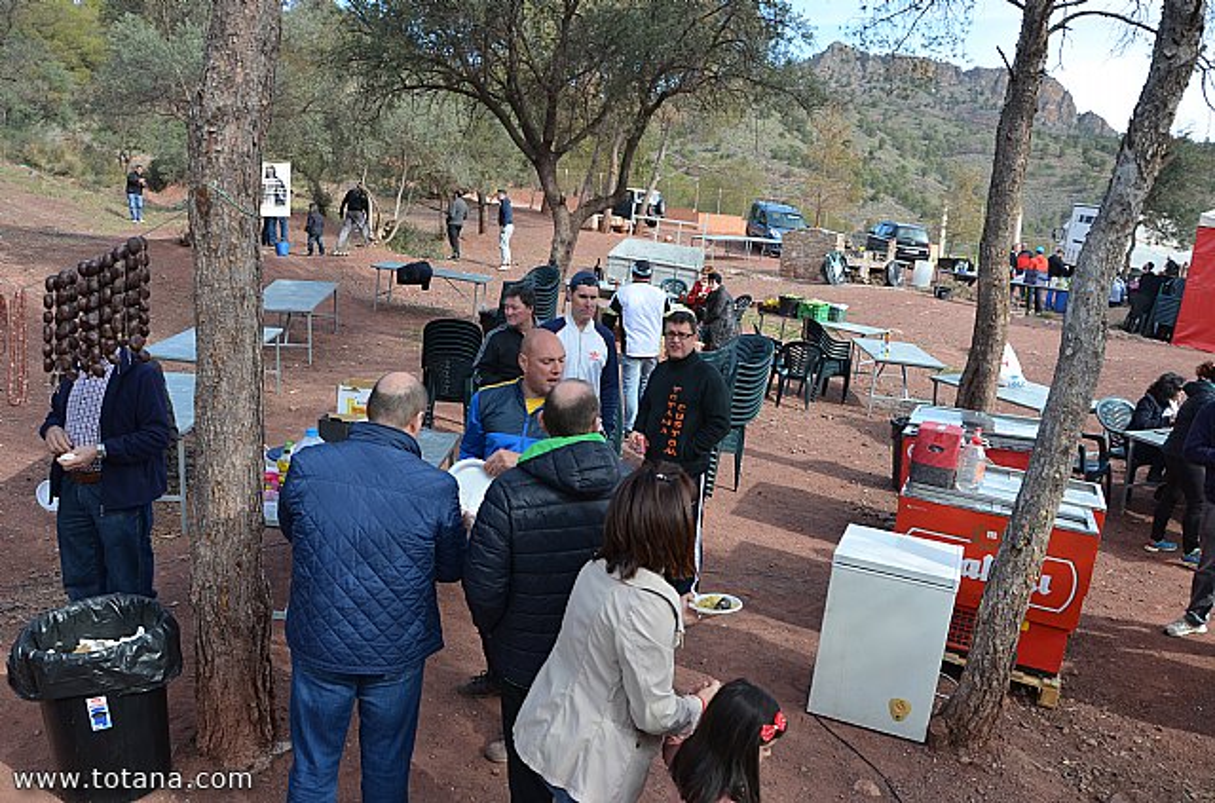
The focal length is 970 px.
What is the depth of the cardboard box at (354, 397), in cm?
600.8
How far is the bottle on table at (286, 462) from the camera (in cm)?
510.9
